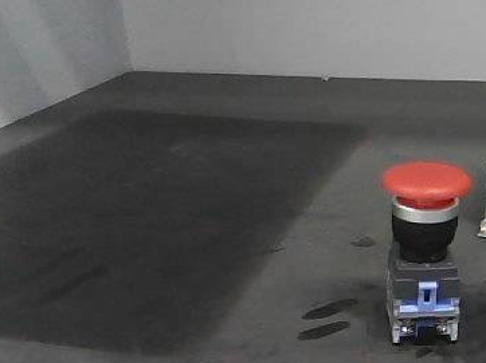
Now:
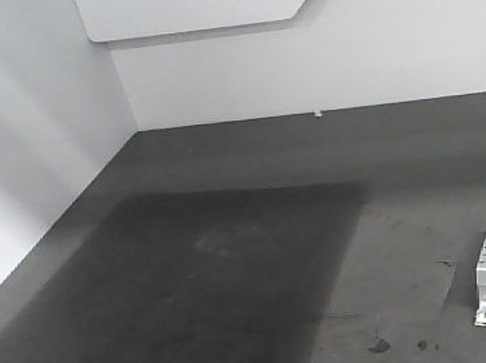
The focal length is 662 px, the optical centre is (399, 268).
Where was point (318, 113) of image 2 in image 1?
[326, 78]
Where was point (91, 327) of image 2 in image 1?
[30, 195]
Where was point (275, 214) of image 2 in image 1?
[264, 138]
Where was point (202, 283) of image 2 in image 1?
[168, 176]
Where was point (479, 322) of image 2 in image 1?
[484, 232]
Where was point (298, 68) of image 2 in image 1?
[312, 28]
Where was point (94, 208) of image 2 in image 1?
[66, 115]
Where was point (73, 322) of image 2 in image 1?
[10, 190]
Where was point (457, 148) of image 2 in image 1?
[469, 113]
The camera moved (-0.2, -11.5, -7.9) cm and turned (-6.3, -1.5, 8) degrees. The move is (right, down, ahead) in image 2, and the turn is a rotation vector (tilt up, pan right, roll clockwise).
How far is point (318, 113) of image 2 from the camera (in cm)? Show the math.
In image 1: (326, 78)
Lens distortion: small
Without the rotation = (326, 78) rotated by (6.3, 1.5, -8) degrees = (309, 9)
Disparity in y = 9 - 113 = -104 px
Pixels from centre = 9 - 268 = -259 px
Depth = (focal length × move down - pixels from centre × move ahead) / disparity = (662 × (-11.5) - (-259) × (-7.9)) / (-104) = (-7613 - 2046.1) / (-104) = -9659.1 / (-104) = 92.9 cm
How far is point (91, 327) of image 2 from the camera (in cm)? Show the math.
In image 1: (30, 195)
Lens distortion: small
Without the rotation = (30, 195) rotated by (6.3, 1.5, -8) degrees = (36, 173)
Disparity in y = 173 - 327 = -154 px
Pixels from centre = 173 - 268 = -95 px
Depth = (focal length × move down - pixels from centre × move ahead) / disparity = (662 × (-11.5) - (-95) × (-7.9)) / (-154) = (-7613 - 750.5) / (-154) = -8363.5 / (-154) = 54.3 cm
